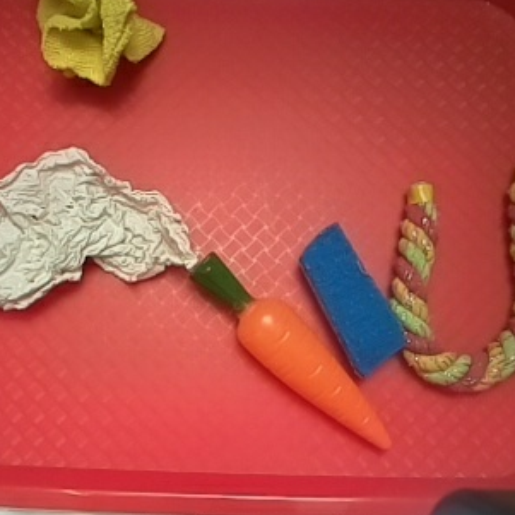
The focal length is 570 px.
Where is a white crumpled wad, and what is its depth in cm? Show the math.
Pixel: (57, 231)
Edges: (50, 152), (78, 279)
Size in the image = sqrt((78 - 50)**2 + (279 - 152)**2) = 130 px
Physical size ~ 6.9 cm
Depth = focal length * physical size / size in the image = 570 * 6.9 / 130 = 30.3 cm
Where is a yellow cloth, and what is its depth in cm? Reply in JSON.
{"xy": [91, 5], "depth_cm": 28.1}
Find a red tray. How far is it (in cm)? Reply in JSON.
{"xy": [177, 455], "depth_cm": 29.1}
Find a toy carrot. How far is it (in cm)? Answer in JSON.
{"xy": [303, 360], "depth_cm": 27.7}
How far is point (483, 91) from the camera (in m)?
0.308
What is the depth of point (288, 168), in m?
0.306
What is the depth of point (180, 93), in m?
0.312
